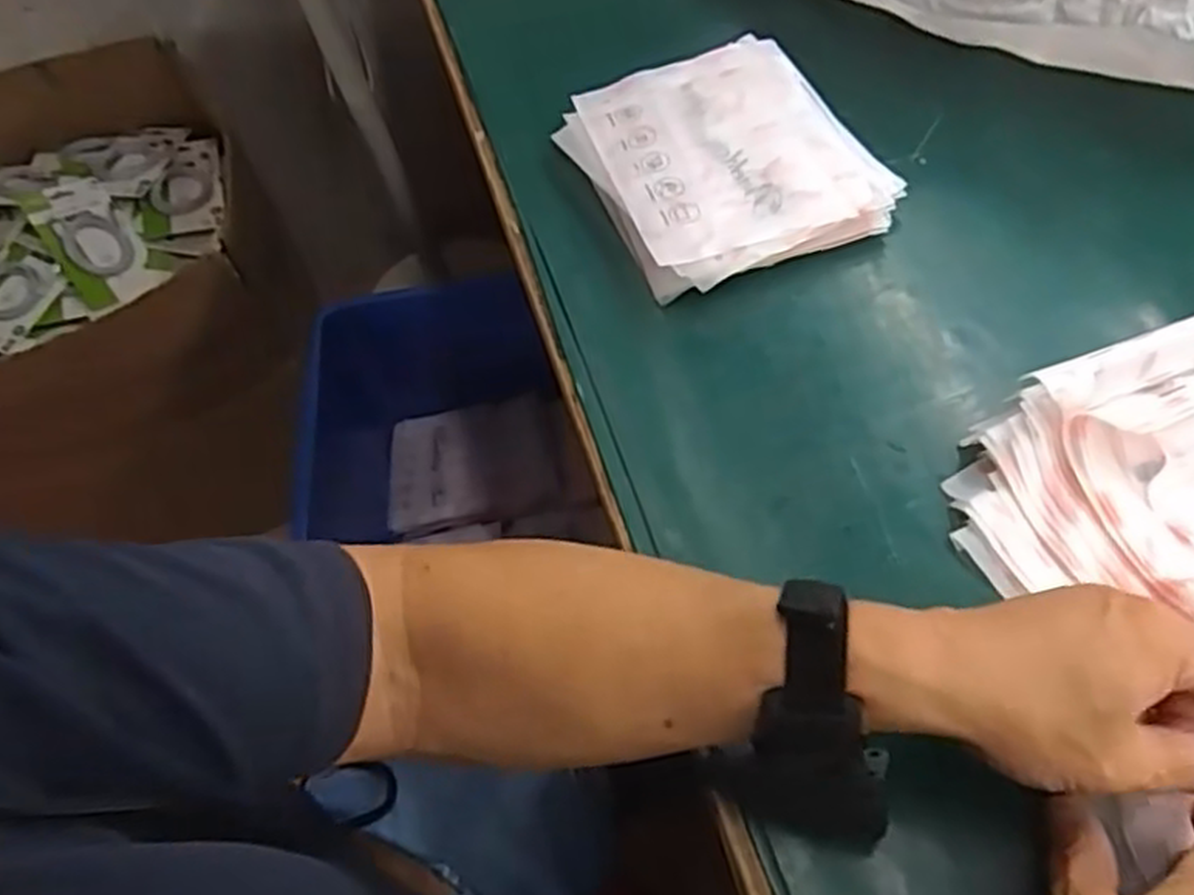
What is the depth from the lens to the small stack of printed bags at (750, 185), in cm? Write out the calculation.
Edges: (554, 136), (904, 192)
Physical span across the line of sight ≈ 23.4 cm
Apparent span = √((904 - 554)² + (192 - 136)²) = 354 px
Focal length ≈ 920 px
Depth = focal length · physical span / apparent span = 920 · 23.4 / 354 = 60.8 cm
